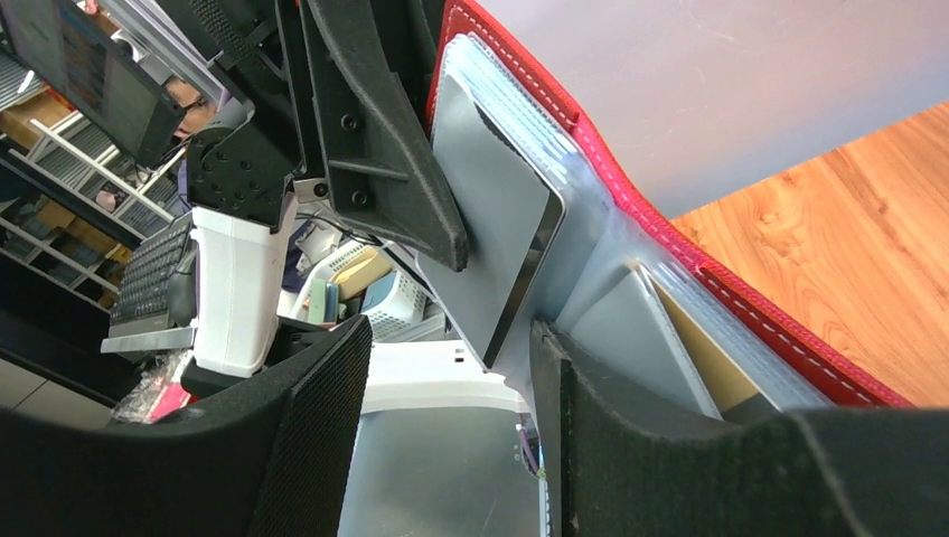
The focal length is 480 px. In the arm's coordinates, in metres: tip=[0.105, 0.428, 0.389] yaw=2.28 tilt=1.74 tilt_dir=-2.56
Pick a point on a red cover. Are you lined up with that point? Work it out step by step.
Red cover: pixel (845, 383)
Where the gripper would land if it went straight down: below the image
Gap right in the image ≈ 0.083 m
Gap up in the image ≈ -0.050 m (as if seen from straight overhead; perspective puts the point's pixel above the landing spot)
Image right, in the arm's axes = (cos(yaw), sin(yaw)) = (cos(2.28), sin(2.28)) = (-0.651, 0.759)
Image up, in the arm's axes = (-sin(yaw), cos(yaw)) = (-0.759, -0.651)
Move = gap right * image right + gap up * image up = 0.083 * (-0.651, 0.759) + (-0.050) * (-0.759, -0.651) = (-0.016, 0.096) m
Target = tip + move = (0.105, 0.428) + (-0.016, 0.096) = (0.089, 0.524) m
Distance to move = sqrt((-0.016)^2 + 0.096^2) = 0.097 m
Lined up (within 0.02 m)? 0.097 >= 0.02, so no
